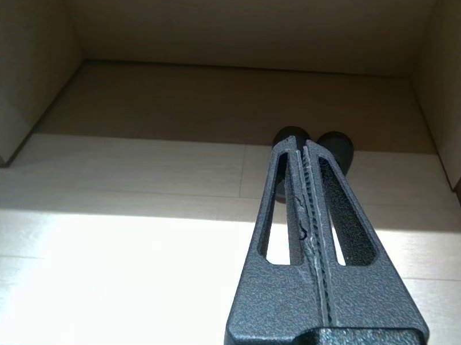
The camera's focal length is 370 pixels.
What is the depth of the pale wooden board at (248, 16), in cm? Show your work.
Actual span ≈ 112.5 cm
Edges: (72, 16), (428, 16)
Apparent span = 428 - 72 = 356 px
Distance from the camera = focal length * actual span / apparent span = 370 * 112.5 / 356 = 116.9 cm
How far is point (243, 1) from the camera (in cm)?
112.7
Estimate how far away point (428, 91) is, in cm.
111.5
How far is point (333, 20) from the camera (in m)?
1.156
